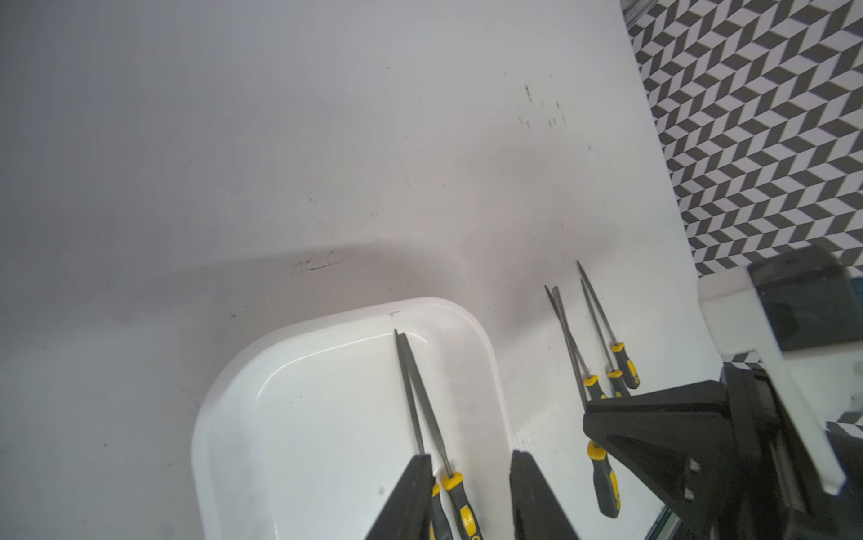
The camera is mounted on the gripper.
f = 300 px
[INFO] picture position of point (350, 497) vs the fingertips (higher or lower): Lower.
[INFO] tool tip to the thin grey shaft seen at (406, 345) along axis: 15.0 cm.
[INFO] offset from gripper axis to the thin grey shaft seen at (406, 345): Left 3.7 cm, down 7.9 cm.
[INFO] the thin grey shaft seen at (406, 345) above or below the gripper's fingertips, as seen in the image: Above.
